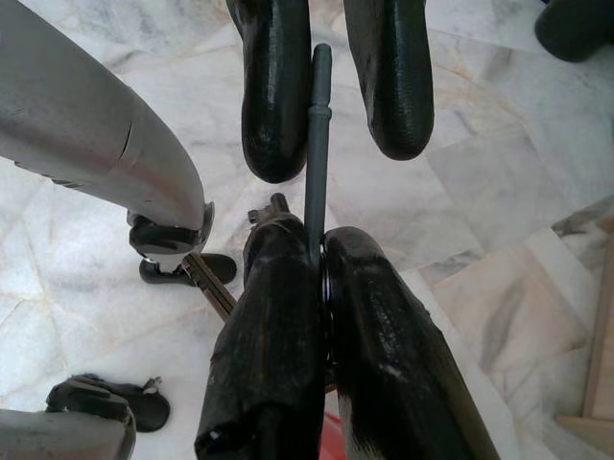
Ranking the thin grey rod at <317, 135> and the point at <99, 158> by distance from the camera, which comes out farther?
the point at <99, 158>
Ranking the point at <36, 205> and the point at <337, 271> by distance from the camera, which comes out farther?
the point at <36, 205>
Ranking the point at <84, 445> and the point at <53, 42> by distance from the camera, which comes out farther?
the point at <84, 445>
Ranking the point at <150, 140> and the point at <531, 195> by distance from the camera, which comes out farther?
the point at <531, 195>
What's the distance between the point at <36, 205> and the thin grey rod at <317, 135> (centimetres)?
around 87.3 centimetres
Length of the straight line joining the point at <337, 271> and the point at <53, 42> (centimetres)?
around 24.8 centimetres
